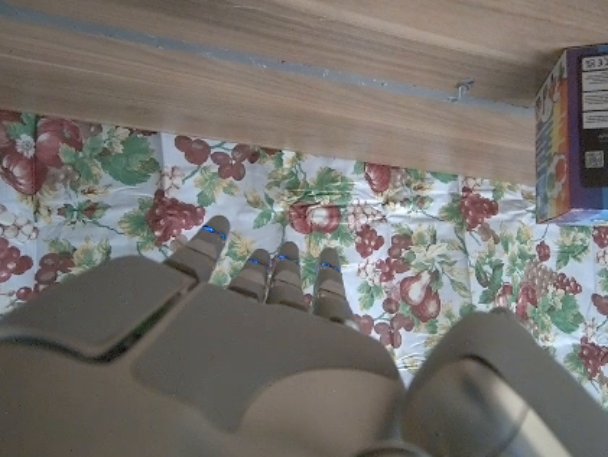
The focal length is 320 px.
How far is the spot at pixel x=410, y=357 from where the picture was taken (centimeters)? Estimated at 58.0cm.
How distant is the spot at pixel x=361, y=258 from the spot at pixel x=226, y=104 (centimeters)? Roughly 32.1cm.
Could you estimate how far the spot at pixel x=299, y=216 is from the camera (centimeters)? 54.7cm, roughly.
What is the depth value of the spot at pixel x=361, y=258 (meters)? Close to 0.573m.
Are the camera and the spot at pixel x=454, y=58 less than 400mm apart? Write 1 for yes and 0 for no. 1
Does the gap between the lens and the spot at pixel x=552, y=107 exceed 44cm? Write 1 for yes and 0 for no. 0
